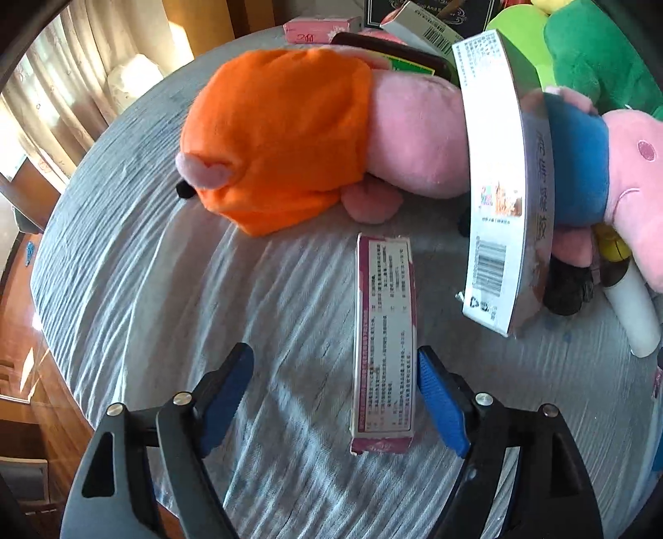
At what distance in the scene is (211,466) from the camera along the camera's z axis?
11.1 centimetres

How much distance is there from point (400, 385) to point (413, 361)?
12 mm

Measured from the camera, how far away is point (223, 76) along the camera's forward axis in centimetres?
10.7

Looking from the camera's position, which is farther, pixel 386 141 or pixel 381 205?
pixel 381 205

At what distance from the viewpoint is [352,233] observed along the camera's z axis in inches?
6.41

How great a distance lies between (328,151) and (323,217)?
0.163 feet

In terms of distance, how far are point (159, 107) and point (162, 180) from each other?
216 mm

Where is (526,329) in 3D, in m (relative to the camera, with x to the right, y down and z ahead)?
(0.134, 0.033, 0.134)

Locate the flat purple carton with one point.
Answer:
[384, 340]

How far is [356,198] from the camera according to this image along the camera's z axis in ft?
0.504

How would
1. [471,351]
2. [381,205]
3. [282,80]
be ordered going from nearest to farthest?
[282,80] < [471,351] < [381,205]

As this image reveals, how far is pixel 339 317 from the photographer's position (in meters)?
0.144

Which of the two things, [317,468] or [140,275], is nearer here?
[317,468]

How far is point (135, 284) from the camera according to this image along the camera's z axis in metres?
0.153

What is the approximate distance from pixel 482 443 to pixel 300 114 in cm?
15.9

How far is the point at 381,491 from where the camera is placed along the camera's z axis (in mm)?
105

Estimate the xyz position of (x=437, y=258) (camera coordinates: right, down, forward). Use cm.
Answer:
(6.9, -1.5, 15.5)

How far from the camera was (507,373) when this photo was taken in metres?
0.126
